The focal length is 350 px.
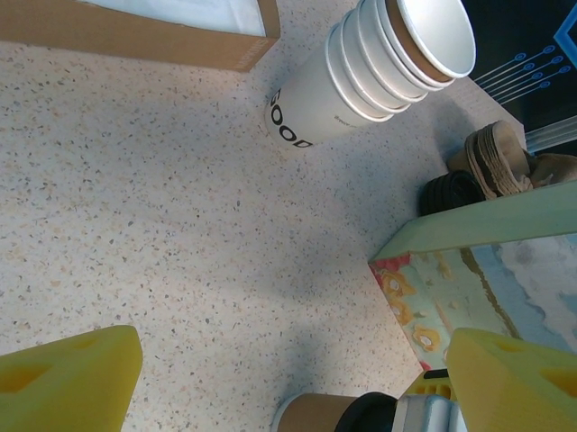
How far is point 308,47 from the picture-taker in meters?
0.424

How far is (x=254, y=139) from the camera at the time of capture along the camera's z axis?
0.347 metres

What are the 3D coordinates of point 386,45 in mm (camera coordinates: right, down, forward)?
(63, -110, 225)

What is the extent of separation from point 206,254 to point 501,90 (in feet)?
2.398

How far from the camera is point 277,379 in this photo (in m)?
0.306

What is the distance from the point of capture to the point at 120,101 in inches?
10.87

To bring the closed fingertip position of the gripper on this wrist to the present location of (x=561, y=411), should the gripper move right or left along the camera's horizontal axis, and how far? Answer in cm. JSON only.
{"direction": "right", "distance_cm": 4.3}

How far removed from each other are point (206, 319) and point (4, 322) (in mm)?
128

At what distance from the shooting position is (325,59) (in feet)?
0.873

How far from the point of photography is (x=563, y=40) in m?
0.599

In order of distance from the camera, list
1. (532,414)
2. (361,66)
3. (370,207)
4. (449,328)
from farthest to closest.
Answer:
(370,207)
(449,328)
(361,66)
(532,414)

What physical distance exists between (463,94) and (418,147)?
232 mm

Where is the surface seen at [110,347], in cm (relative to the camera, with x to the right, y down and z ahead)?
(-4.1, 3.0, 7.9)

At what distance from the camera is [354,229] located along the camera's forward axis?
405 millimetres

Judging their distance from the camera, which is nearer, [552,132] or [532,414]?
[532,414]

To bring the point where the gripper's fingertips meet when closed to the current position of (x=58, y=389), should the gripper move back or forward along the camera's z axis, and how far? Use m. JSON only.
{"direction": "back", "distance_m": 0.030}

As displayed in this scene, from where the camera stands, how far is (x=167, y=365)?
0.255 m

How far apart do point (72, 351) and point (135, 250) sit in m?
0.198

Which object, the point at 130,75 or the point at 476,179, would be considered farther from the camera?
the point at 476,179

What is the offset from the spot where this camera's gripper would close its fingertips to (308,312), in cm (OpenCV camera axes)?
(1.9, 6.0, 24.8)

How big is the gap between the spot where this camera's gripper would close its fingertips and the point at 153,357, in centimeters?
19.9

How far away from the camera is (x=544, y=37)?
0.596 m

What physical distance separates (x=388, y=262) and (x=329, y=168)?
4.85 inches

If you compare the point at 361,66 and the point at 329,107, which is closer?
the point at 361,66

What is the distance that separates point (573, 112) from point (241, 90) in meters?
0.805

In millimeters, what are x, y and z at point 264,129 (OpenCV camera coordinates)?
(-24, -88, 358)

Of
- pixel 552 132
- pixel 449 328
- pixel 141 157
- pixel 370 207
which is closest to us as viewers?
pixel 141 157
